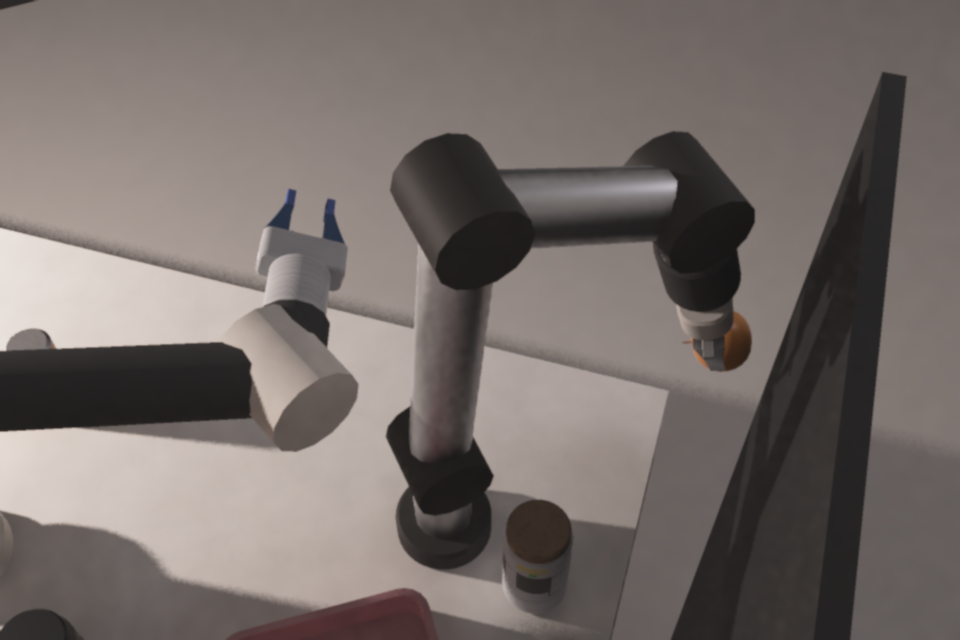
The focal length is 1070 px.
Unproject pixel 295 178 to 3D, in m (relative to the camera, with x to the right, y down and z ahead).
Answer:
(-0.480, -0.368, 2.788)

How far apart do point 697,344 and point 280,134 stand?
6.723 feet

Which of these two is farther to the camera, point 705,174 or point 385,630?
point 385,630

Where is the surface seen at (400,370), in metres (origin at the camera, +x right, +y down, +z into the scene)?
(-0.100, 0.064, 1.351)

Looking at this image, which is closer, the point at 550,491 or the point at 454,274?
the point at 454,274

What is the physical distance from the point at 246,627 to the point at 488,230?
60.4 cm

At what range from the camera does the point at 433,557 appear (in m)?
1.165

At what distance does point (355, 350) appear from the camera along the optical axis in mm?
1370

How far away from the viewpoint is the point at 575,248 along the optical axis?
2637mm

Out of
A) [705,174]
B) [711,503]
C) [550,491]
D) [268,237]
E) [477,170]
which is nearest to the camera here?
[477,170]

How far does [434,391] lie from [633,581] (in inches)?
51.07

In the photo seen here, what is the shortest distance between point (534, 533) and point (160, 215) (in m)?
1.924

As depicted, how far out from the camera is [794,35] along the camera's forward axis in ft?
10.224

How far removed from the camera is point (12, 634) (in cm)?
104.6

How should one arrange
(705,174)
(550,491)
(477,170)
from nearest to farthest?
(477,170), (705,174), (550,491)

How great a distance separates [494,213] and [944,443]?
1856 millimetres

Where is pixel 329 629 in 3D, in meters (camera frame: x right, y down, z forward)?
(-0.161, 0.330, 1.143)

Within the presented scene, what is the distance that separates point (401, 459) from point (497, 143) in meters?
1.891

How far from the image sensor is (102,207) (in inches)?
107.57

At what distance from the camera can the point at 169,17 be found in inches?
125.61

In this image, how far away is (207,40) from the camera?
312.5 cm

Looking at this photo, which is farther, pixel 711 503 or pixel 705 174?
pixel 711 503

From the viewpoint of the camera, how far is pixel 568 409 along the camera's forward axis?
4.312 feet
